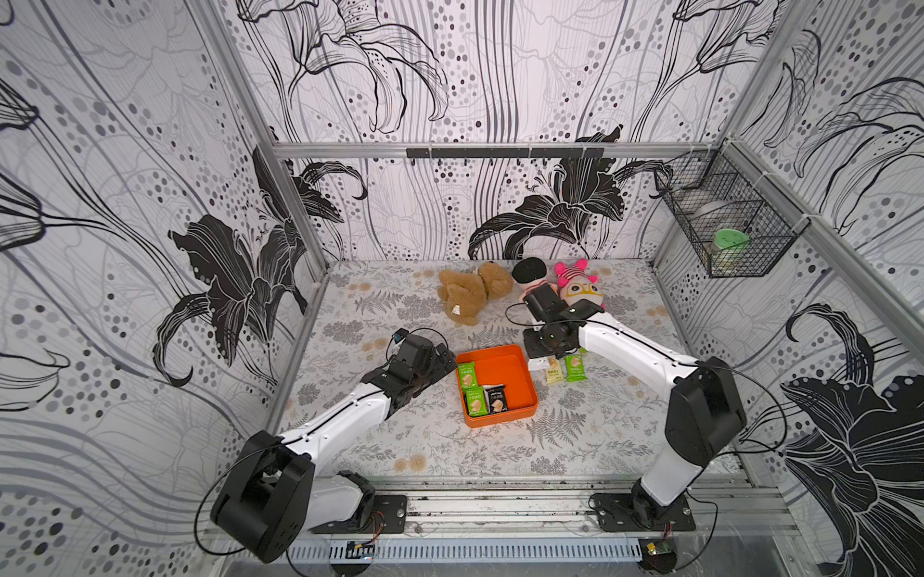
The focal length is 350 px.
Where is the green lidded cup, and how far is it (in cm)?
(726, 254), 82.9 cm
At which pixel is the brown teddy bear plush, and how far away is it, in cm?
(465, 296), 101.2 cm
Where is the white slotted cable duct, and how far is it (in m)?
(552, 550), 0.713 m
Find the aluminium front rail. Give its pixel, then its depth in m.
(492, 505), 0.769 m
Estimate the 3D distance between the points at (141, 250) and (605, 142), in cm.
103.4
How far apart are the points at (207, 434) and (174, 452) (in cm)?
8.1
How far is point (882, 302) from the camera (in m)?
0.554
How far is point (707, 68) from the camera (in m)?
0.811
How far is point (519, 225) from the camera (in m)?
1.170
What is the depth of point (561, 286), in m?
1.109
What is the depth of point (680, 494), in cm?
60.1
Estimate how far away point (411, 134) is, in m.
0.928
